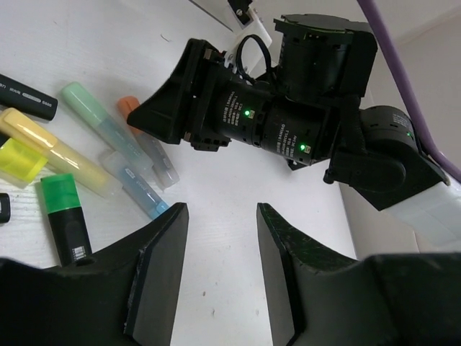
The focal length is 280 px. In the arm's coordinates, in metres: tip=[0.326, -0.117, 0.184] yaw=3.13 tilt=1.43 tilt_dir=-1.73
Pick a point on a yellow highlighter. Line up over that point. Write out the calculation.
Yellow highlighter: at (16, 125)
Going straight down, the gripper lands at: (85, 255)
Error right in the image ~ -0.085 m
Error up in the image ~ 0.089 m
Image right, in the arm's axes = (cos(yaw), sin(yaw)) = (cos(3.13), sin(3.13)) = (-1.000, 0.012)
Image up, in the arm's axes = (-sin(yaw), cos(yaw)) = (-0.012, -1.000)
Move = error right * image right + error up * image up = -0.085 * (-1.000, 0.012) + 0.089 * (-0.012, -1.000) = (0.084, -0.090) m
Goal = tip + move = (0.326, -0.117) + (0.084, -0.090) = (0.410, -0.207) m
Length of the move = sqrt(0.084**2 + (-0.090)**2) = 0.123 m
Lined up to begin with (within 0.02 m)? 0.123 >= 0.02, so no
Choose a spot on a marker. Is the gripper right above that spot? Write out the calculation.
Marker: at (75, 95)
Going straight down, the gripper lands at: (85, 255)
Error right in the image ~ -0.052 m
Error up in the image ~ 0.145 m
Image right, in the arm's axes = (cos(yaw), sin(yaw)) = (cos(3.13), sin(3.13)) = (-1.000, 0.012)
Image up, in the arm's axes = (-sin(yaw), cos(yaw)) = (-0.012, -1.000)
Move = error right * image right + error up * image up = -0.052 * (-1.000, 0.012) + 0.145 * (-0.012, -1.000) = (0.050, -0.146) m
Goal = tip + move = (0.326, -0.117) + (0.050, -0.146) = (0.376, -0.263) m
Length of the move = sqrt(0.050**2 + (-0.146)**2) = 0.154 m
Lined up (within 0.02 m)? 0.154 >= 0.02, so no
